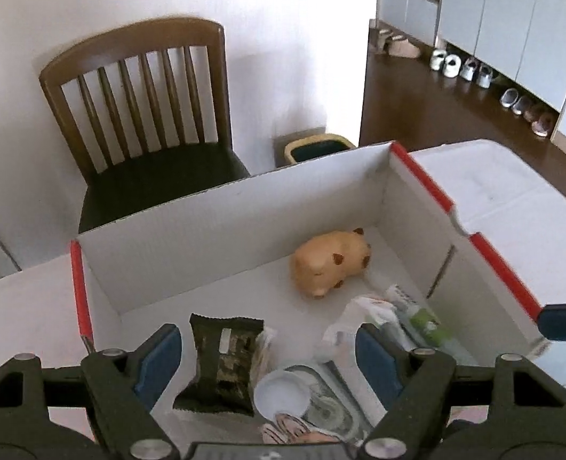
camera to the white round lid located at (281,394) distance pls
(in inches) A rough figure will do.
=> The estimated depth of the white round lid located at (281,394) from the camera is 10 in.
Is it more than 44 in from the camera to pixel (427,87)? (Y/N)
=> Y
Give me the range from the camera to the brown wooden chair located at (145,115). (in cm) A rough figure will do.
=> The estimated depth of the brown wooden chair located at (145,115) from the camera is 97 cm.
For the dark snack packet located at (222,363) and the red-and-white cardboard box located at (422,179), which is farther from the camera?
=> Depth comparison of the dark snack packet located at (222,363) and the red-and-white cardboard box located at (422,179): the farther is the red-and-white cardboard box.
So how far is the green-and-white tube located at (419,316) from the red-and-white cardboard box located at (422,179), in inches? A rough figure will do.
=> Measured point to point, the green-and-white tube located at (419,316) and the red-and-white cardboard box located at (422,179) are 4 in apart.
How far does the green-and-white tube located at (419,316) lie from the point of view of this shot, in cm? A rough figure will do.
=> Measured from the camera, the green-and-white tube located at (419,316) is 32 cm away.
